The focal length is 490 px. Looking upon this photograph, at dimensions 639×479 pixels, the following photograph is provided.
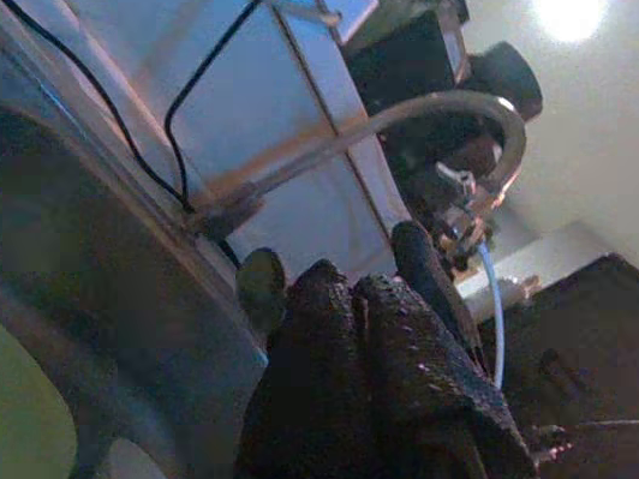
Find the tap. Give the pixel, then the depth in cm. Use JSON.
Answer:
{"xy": [433, 105], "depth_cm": 47.5}

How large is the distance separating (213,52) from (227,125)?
4.44 inches

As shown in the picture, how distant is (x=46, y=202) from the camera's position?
1.271 ft

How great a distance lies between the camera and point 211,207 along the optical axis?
484 millimetres

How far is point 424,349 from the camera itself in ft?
0.22

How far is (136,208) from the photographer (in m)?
0.43

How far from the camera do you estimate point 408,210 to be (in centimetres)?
62.6

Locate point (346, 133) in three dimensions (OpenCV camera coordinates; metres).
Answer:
(0.027, -0.107, 0.494)

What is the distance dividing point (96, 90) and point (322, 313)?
17.58 inches

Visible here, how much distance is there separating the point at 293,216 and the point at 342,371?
53.9cm

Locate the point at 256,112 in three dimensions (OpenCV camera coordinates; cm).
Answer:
(-6.5, -13.0, 49.6)

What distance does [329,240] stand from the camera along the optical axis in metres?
0.64

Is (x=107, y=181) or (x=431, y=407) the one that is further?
(x=107, y=181)

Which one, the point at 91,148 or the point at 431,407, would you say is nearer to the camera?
the point at 431,407

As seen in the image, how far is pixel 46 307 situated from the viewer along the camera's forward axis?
443mm

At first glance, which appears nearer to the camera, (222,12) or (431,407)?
(431,407)

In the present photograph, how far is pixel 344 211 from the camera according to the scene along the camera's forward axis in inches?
24.17

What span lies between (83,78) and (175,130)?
0.10m
